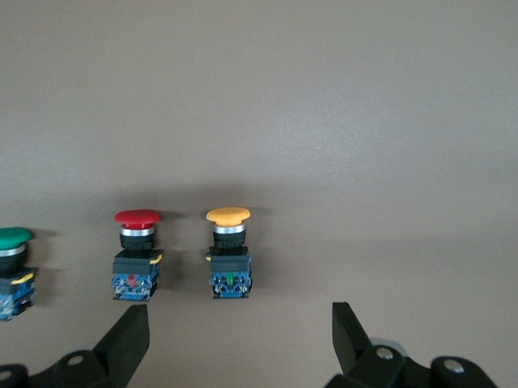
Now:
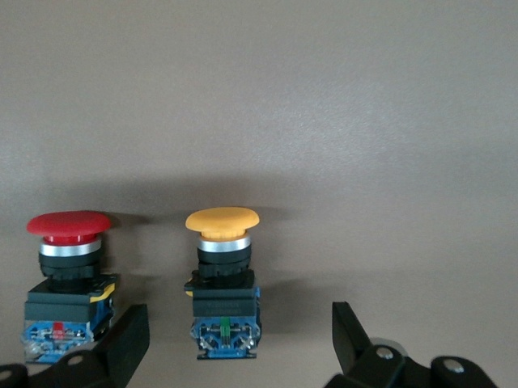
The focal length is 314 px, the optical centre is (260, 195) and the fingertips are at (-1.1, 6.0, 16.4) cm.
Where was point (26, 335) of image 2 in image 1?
[113, 282]
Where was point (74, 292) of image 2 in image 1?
[140, 257]
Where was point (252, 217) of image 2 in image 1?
[246, 213]
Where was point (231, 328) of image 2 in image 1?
[233, 279]
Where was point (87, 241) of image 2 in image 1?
[146, 227]
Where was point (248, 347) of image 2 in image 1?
[243, 291]
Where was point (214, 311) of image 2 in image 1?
[223, 269]
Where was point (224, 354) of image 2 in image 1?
[229, 295]
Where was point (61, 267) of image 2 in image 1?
[133, 242]
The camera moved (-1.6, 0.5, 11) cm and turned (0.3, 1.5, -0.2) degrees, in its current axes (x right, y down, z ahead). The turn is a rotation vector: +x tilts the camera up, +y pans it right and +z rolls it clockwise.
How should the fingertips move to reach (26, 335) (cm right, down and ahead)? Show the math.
Match in image 1: (113, 282)
Lens distortion: small
With the camera's turn undone = (113, 282) rotated by (-0.3, -1.5, 0.2) degrees = (102, 284)
Shift in x = 102 − 26 = 76 px
Pixels from centre = 102 − 260 = -158 px
Depth = (focal length × move right − pixels from centre × move ahead) ÷ shift = (314 × (-1.6) − (-158) × 11) ÷ 76 = (-502.4 − (-1738)) ÷ 76 = 1235.6 ÷ 76 = 16.3 cm
Right of the camera ≈ -12.3 cm
Down from the camera ≈ 7.3 cm
From the fingertips = (right, down, depth) − fingertips = (-12.3, 7.3, 16.3) − (-1.1, 6.0, 16.4) = (-11.2, 1.3, -0.1) cm
Between the fingers? no
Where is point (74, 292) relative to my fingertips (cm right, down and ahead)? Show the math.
Match in image 1: (140, 257)
Lens distortion: small
With the camera's turn undone = (140, 257) rotated by (-0.3, -1.5, 0.2) degrees = (130, 259)
Shift in x = 130 − 74 = 56 px
Pixels from centre = 130 − 260 = -130 px
Depth = (focal length × move right − pixels from centre × move ahead) ÷ shift = (314 × (-1.6) − (-130) × 11) ÷ 56 = (-502.4 − (-1430)) ÷ 56 = 927.6 ÷ 56 = 16.6 cm
Right of the camera ≈ -10.0 cm
Down from the camera ≈ 5.2 cm
From the fingertips = (right, down, depth) − fingertips = (-10.0, 5.2, 16.6) − (-1.1, 6.0, 16.4) = (-8.9, -0.8, 0.2) cm
Between the fingers? no
